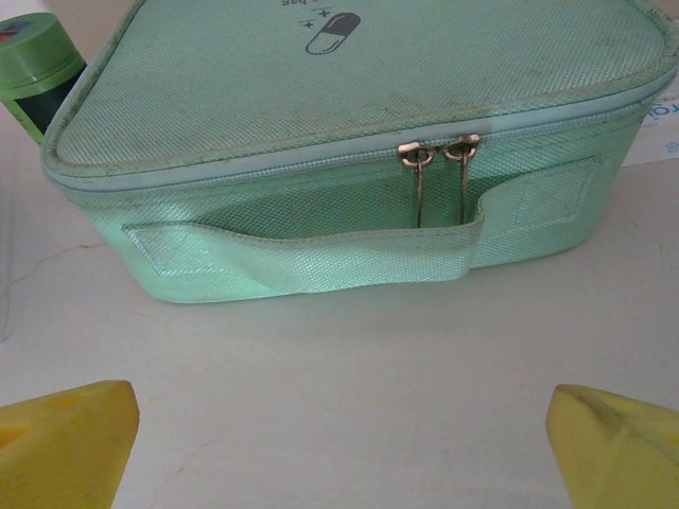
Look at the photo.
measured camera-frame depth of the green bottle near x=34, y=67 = 21.4 cm
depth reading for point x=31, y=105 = 22.4 cm
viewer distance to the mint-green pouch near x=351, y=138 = 14.2 cm
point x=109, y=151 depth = 16.0 cm
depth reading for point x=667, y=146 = 23.8 cm
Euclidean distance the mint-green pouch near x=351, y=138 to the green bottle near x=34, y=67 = 18.6 cm
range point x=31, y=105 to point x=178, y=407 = 18.2 cm
